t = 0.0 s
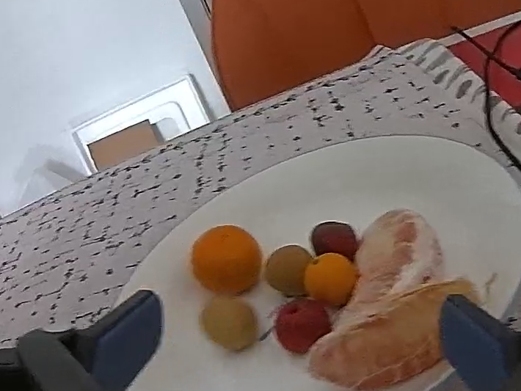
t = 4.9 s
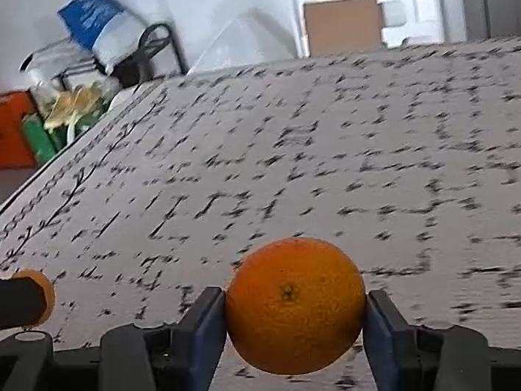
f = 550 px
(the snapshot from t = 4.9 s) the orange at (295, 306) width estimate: 1.3 inches
